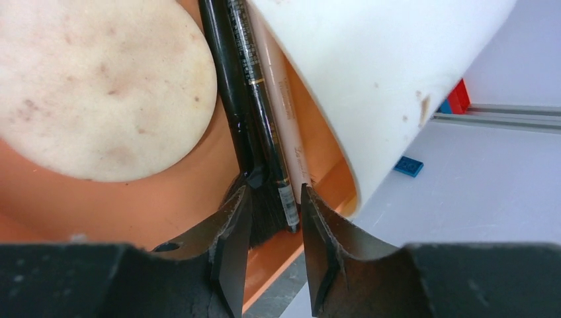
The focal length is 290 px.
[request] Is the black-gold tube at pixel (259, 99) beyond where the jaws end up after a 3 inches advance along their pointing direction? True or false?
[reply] false
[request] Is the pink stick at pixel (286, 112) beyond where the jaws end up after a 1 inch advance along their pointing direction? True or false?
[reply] true
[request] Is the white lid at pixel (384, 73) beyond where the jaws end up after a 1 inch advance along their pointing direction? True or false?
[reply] false
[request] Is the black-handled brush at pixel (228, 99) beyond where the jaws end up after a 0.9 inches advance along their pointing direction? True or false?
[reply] true
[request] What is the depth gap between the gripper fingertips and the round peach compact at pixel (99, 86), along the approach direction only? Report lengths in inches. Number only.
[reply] 0.6
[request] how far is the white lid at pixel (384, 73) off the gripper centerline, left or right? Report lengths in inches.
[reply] right by 1.6
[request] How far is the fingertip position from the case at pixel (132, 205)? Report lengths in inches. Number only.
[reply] 2.9
